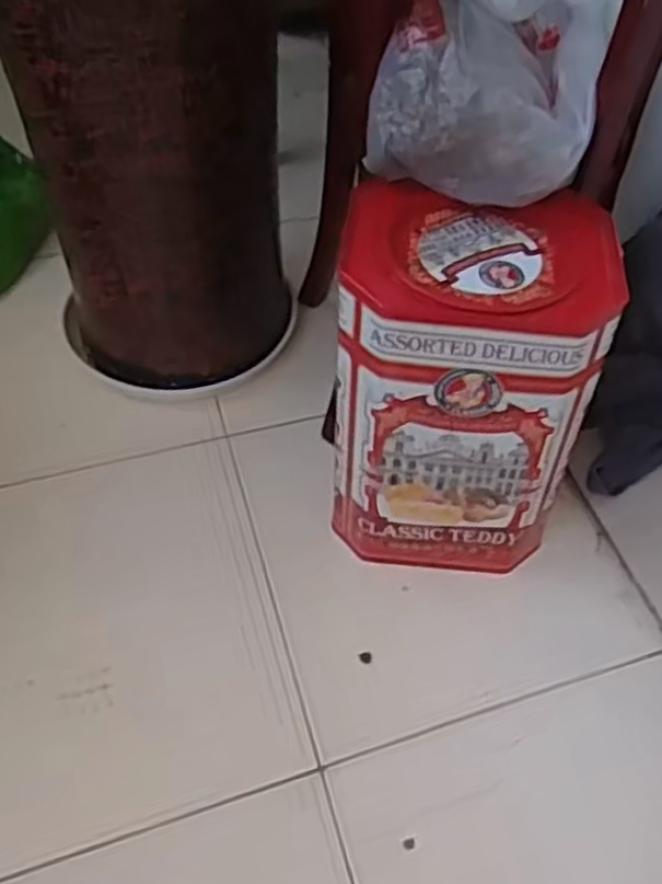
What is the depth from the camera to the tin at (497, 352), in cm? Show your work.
Edges: (472, 205), (472, 572)
Physical span parallel to the image plane ≈ 27.2 cm
Span in the image = 572 − 205 = 367 px
Focal length ≈ 820 px
Depth = focal length × physical span / span in the image = 820 × 27.2 / 367 = 60.8 cm
